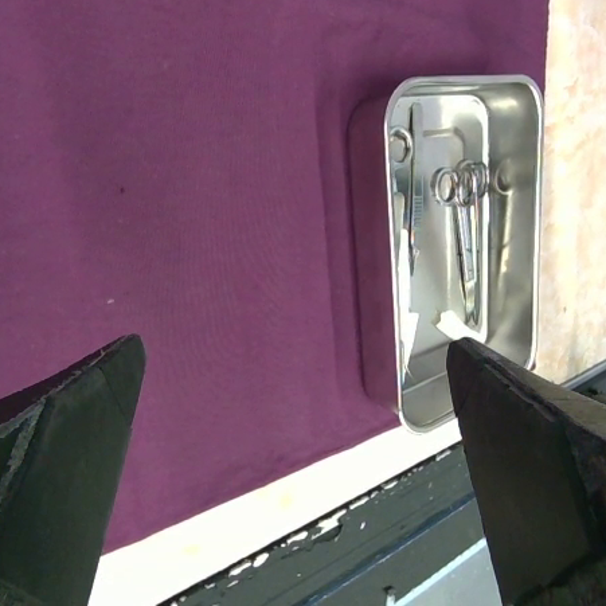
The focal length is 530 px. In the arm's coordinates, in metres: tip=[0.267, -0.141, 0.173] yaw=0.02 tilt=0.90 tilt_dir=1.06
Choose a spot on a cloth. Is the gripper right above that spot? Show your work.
Cloth: at (102, 152)
Going straight down, the gripper lands at: (139, 288)
Offset right in the picture ≈ -0.018 m
Offset up in the picture ≈ 0.071 m
Picture right, in the arm's axes = (cos(yaw), sin(yaw)) = (cos(0.02), sin(0.02)) = (1.000, 0.020)
Picture up, in the arm's axes = (-sin(yaw), cos(yaw)) = (-0.020, 1.000)
Move = offset right × picture right + offset up × picture up = -0.018 × (1.000, 0.020) + 0.071 × (-0.020, 1.000) = (-0.019, 0.071) m
New position = tip + move = (0.267, -0.141) + (-0.019, 0.071) = (0.248, -0.070) m
Length of the move = √((-0.019)² + 0.071²) = 0.073 m
Lined up (within 0.02 m)? 0.073 ≥ 0.02, so no
